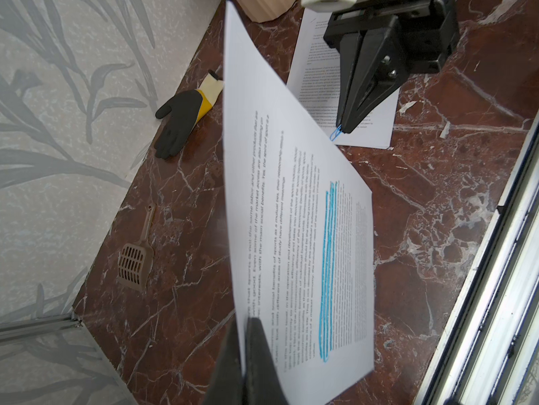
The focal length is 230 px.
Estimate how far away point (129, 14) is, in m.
0.521
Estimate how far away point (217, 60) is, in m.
0.605
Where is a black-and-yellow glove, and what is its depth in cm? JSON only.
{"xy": [190, 104], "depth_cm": 56.6}
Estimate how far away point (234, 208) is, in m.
0.093
